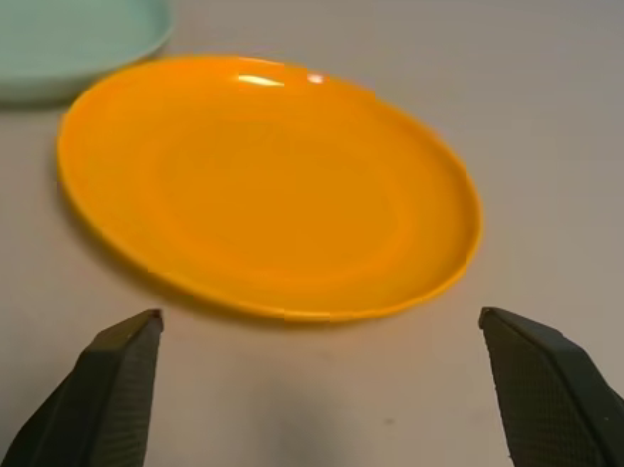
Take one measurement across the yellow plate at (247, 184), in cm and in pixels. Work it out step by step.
Real size ≈ 18.8 cm
Edge pixels: (57, 137), (477, 242)
Apparent size = √((477 - 57)² + (242 - 137)²) = 433 px
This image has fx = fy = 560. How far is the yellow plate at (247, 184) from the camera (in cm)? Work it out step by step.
Distance = focal length × real size / apparent size = 560 × 18.8 / 433 = 24.3 cm
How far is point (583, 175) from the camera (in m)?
0.340
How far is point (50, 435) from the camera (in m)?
0.086
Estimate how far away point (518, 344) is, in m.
0.107
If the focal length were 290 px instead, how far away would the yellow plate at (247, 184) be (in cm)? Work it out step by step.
Distance = focal length × real size / apparent size = 290 × 18.8 / 433 = 12.6 cm
